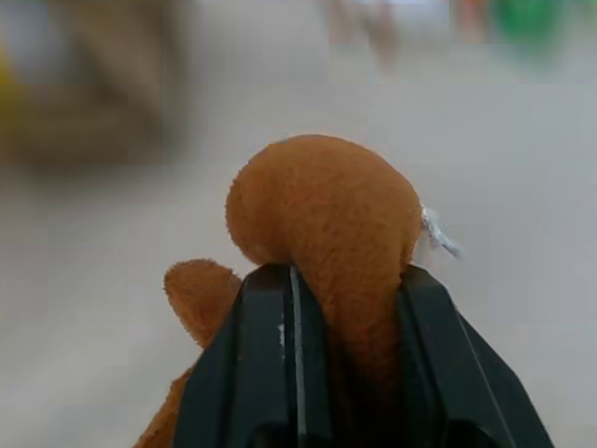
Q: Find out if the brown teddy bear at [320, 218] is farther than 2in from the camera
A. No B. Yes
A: B. Yes
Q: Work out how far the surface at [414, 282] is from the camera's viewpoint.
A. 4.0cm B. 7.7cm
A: B. 7.7cm
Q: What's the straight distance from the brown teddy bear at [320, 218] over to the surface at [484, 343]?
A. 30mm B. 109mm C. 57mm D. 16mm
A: A. 30mm
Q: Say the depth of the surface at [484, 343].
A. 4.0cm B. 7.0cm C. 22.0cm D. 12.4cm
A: B. 7.0cm
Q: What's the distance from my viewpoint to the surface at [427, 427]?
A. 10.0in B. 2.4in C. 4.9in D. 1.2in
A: B. 2.4in
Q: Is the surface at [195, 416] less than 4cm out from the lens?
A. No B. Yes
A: A. No
